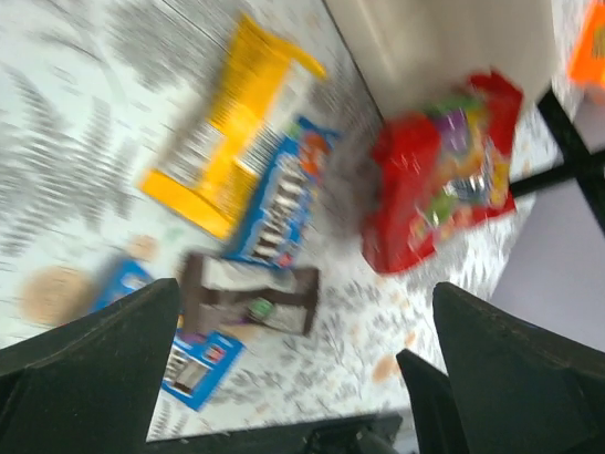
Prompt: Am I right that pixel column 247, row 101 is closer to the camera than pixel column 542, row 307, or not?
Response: Yes.

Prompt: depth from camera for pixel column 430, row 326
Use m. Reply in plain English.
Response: It's roughly 0.596 meters from the lens.

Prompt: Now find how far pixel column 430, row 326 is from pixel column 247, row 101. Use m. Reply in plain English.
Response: About 0.442 meters.

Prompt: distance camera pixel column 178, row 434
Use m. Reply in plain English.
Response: It's about 0.361 meters away.

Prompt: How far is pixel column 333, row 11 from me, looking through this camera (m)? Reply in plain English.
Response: Looks like 0.323 meters.

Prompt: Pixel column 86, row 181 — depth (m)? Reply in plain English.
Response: Around 0.253 meters.

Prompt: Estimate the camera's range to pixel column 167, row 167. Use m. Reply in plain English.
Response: Close to 0.276 meters.

